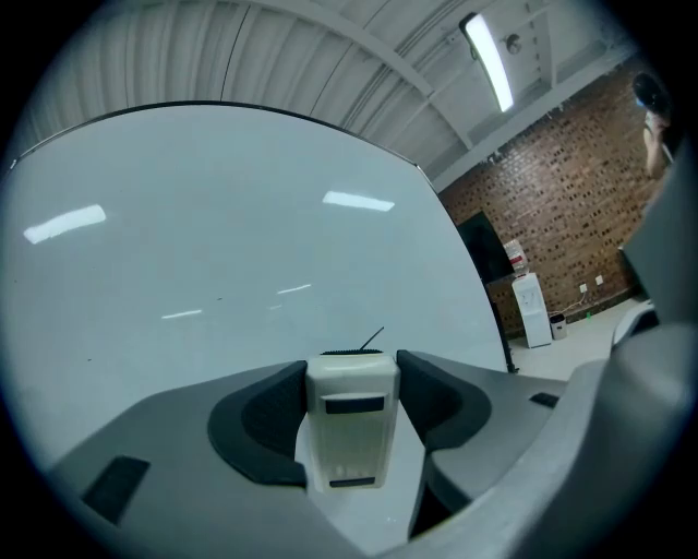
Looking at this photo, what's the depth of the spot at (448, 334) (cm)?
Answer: 21.1
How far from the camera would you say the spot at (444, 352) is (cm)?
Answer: 19.1
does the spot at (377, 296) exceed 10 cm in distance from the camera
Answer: yes
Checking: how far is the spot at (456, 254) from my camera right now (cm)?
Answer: 34.4
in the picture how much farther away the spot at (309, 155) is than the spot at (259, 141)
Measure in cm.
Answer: 3.7
